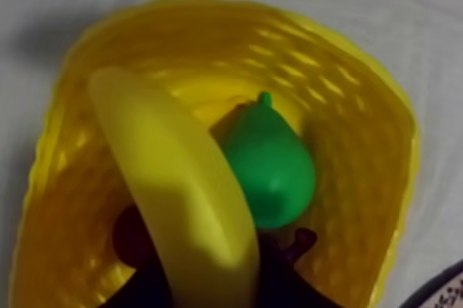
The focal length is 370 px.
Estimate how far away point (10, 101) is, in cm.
27.5
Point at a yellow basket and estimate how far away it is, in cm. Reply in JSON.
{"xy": [359, 82], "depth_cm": 16.7}
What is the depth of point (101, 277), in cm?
22.1
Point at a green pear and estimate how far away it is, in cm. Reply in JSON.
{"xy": [269, 165], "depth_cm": 19.7}
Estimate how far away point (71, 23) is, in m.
0.272
